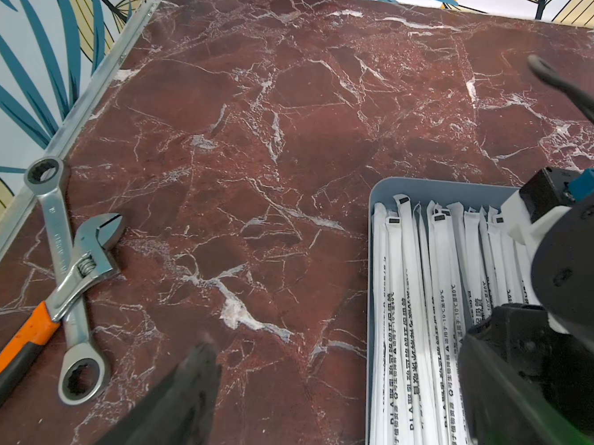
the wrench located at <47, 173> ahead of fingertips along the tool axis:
21.8 centimetres
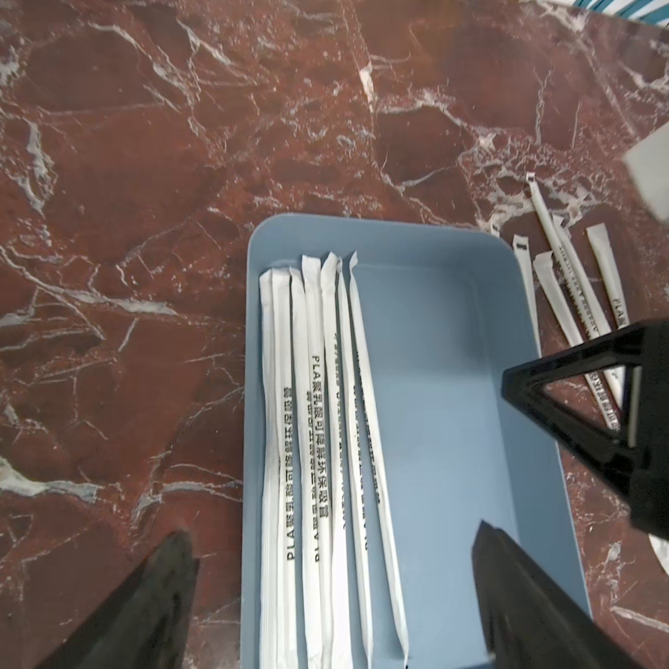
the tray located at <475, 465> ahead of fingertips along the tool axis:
12.3 centimetres
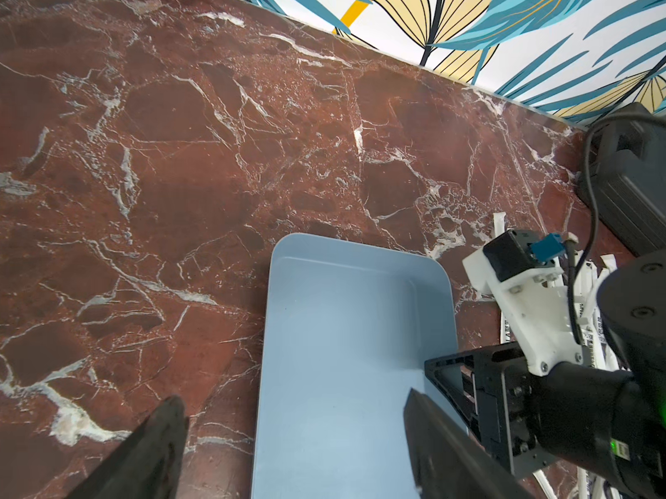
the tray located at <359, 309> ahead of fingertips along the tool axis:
16.3 centimetres
